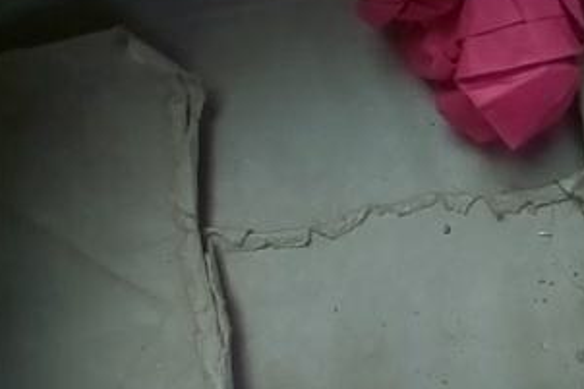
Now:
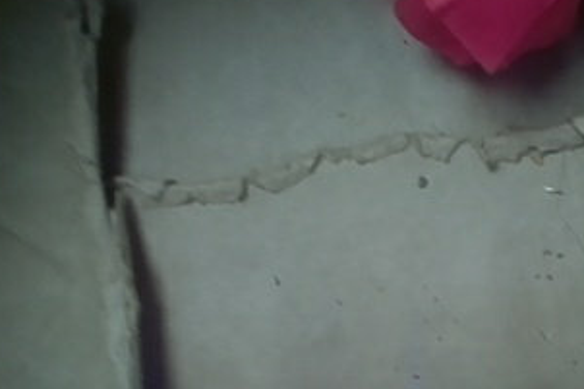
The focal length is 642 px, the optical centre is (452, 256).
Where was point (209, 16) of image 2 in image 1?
[281, 104]
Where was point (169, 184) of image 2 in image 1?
[249, 233]
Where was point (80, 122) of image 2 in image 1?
[180, 184]
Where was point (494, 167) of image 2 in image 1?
[500, 217]
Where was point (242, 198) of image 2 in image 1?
[307, 243]
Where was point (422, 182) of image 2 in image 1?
[447, 230]
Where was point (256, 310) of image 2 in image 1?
[318, 332]
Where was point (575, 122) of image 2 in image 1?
[561, 183]
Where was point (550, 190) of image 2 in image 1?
[542, 234]
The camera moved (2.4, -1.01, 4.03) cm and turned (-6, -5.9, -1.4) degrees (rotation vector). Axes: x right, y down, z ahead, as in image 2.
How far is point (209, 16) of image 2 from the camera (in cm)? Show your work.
Match in image 1: (281, 104)
Lens distortion: small
With the camera's turn undone = (281, 104) rotated by (6, 5.9, 1.4) degrees = (351, 32)
Parallax in x = 351 - 209 = 142 px
Pixels from centre = 351 - 452 = -101 px
Depth = (focal length · move right - pixels from centre · move ahead) / parallax = (642 · 2.4 - (-101) · 4.03) / 142 = (1540.8 - (-407.03)) / 142 = 1947.83 / 142 = 13.7 cm
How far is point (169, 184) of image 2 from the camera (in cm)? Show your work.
Match in image 1: (249, 233)
Lens distortion: small
With the camera's turn undone = (249, 233) rotated by (6, 5.9, 1.4) degrees = (320, 163)
Parallax in x = 320 - 169 = 151 px
Pixels from centre = 320 - 452 = -132 px
Depth = (focal length · move right - pixels from centre · move ahead) / parallax = (642 · 2.4 - (-132) · 4.03) / 151 = (1540.8 - (-531.96)) / 151 = 2072.76 / 151 = 13.7 cm
